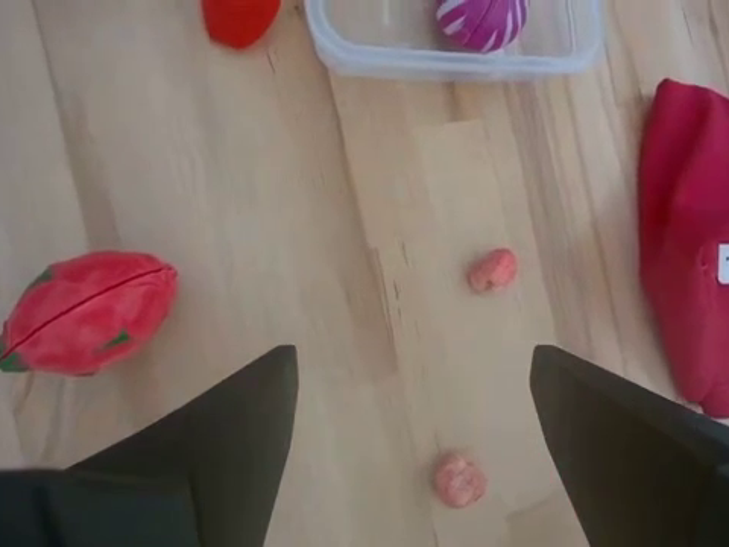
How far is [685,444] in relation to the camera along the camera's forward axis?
62mm

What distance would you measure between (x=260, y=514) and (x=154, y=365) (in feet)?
0.60

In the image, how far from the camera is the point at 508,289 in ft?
1.01

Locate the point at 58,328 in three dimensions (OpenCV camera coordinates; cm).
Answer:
(-11.9, 2.2, 19.3)

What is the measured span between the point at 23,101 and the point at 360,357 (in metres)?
0.21

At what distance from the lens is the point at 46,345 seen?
0.19 m

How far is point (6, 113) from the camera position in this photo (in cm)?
23.2

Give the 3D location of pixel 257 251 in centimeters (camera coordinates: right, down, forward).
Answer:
(-5.7, -1.2, 26.3)

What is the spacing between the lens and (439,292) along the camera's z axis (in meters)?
0.29

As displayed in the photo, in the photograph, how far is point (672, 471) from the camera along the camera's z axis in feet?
0.21

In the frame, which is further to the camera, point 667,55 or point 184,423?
point 667,55

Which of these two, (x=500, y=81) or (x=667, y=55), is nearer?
(x=500, y=81)

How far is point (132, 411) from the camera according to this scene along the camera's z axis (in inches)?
9.44

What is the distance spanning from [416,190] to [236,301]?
0.12 m

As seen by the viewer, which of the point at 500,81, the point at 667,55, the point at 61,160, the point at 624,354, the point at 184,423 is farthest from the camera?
the point at 667,55

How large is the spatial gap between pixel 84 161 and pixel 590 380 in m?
0.25

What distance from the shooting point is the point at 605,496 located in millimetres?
79

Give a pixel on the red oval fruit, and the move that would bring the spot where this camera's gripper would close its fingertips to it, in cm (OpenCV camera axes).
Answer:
[82,312], offset (-12.4, -0.4, 8.6)
